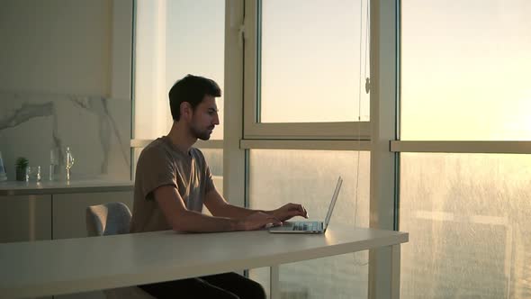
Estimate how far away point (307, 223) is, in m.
2.631
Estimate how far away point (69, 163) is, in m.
4.520
